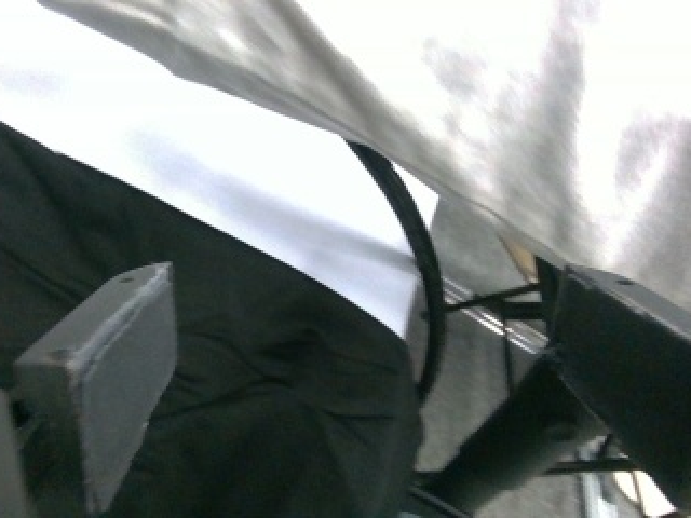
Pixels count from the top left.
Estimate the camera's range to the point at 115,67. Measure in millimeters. 224 mm.
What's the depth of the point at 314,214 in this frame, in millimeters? 229 mm.
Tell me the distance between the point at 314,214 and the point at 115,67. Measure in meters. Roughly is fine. 0.12 m.
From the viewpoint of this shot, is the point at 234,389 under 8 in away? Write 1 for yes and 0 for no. 1
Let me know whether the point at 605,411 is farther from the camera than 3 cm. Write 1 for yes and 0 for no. 1
